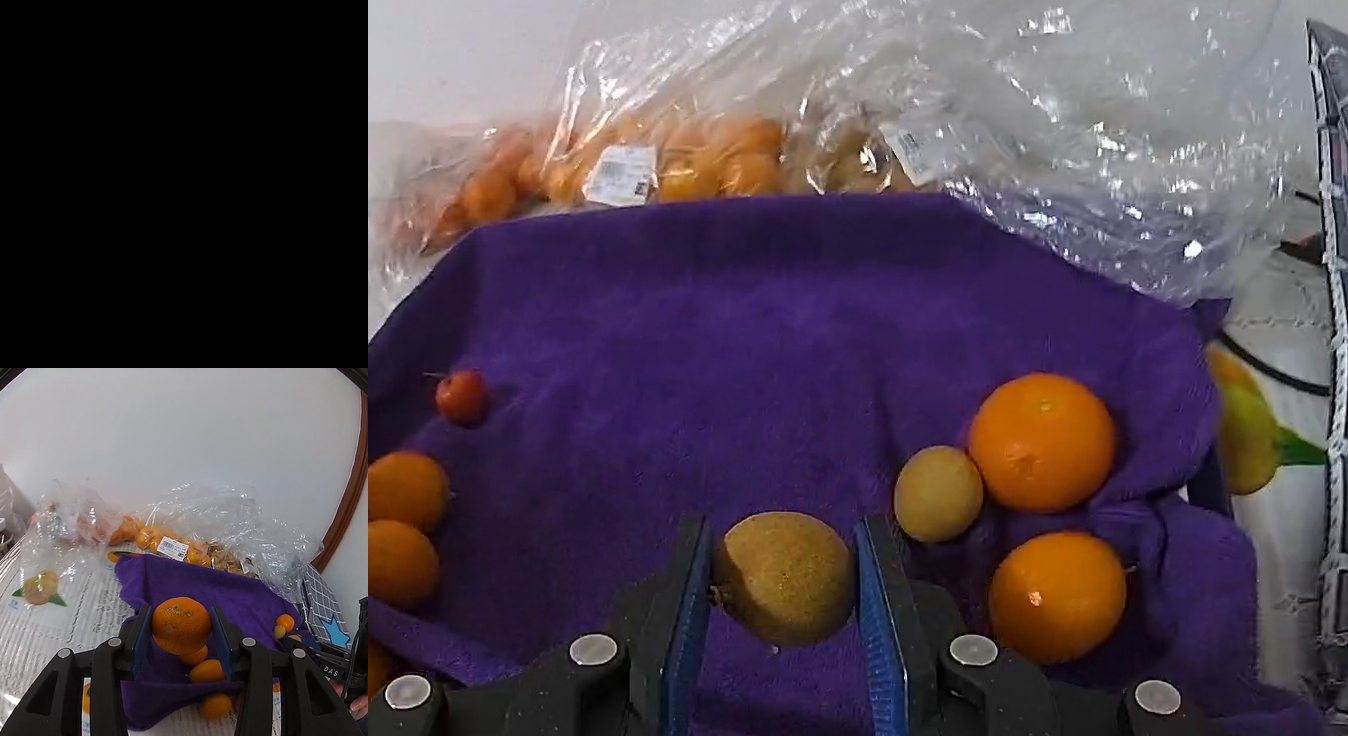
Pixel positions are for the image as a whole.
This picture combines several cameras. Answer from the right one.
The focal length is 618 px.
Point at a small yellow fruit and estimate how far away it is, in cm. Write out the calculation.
Position in the image: (937, 493)
Edges: (937, 445), (937, 542)
Span in the image = 542 - 445 = 97 px
Real span ~ 2.6 cm
Distance from the camera = focal length * real span / span in the image = 618 * 2.6 / 97 = 16.6 cm
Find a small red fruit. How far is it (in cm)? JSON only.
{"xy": [462, 396], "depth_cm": 23.0}
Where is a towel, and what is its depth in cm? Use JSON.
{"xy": [773, 337], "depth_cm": 23.9}
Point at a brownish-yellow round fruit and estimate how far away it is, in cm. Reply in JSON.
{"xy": [786, 578], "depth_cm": 10.3}
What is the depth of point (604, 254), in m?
0.282
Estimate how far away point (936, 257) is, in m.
0.232
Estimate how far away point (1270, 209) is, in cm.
15.8
